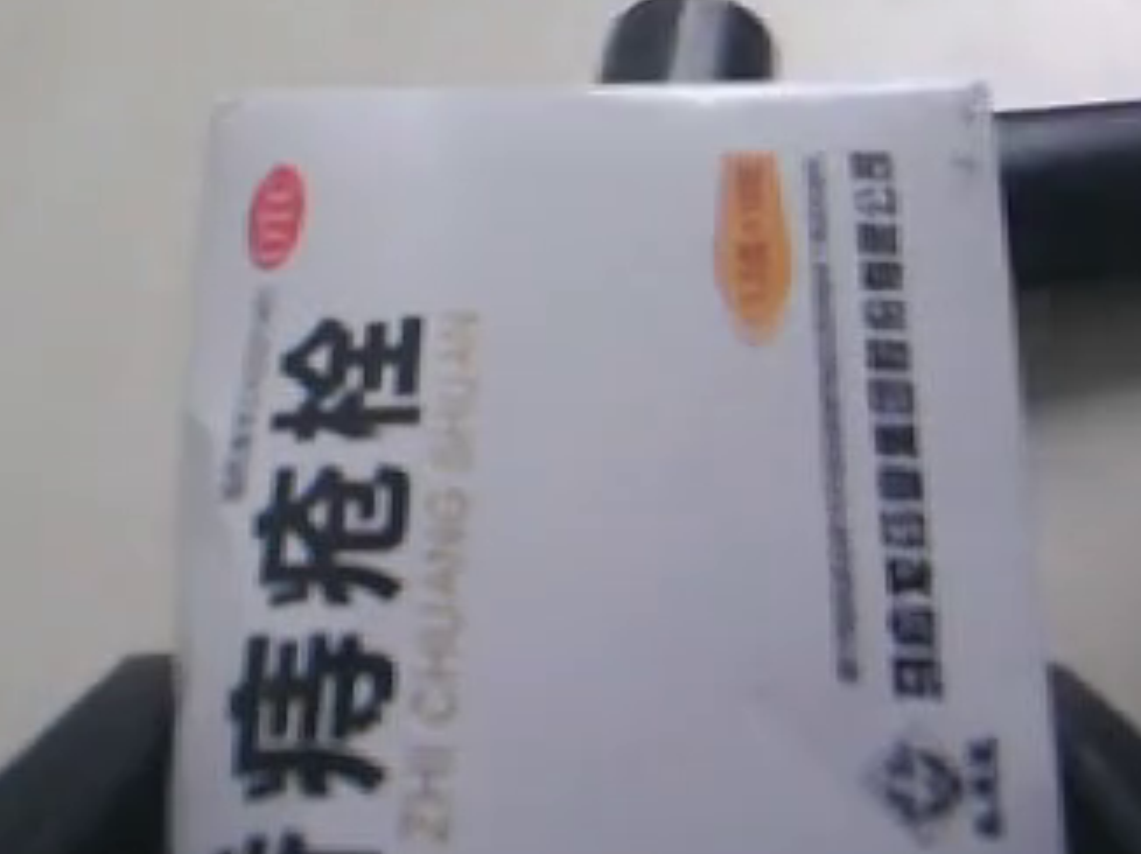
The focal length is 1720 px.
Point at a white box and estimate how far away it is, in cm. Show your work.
Location: (603, 439)
Endpoints: (175, 675), (1040, 661)
Apparent span = √((1040 − 175)² + (675 − 661)²) = 865 px
Physical span ≈ 4.8 cm
Depth = focal length × physical span / apparent span = 1720 × 4.8 / 865 = 9.5 cm
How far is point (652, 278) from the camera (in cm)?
10.5
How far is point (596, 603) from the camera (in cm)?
9.6
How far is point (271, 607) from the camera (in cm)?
9.7
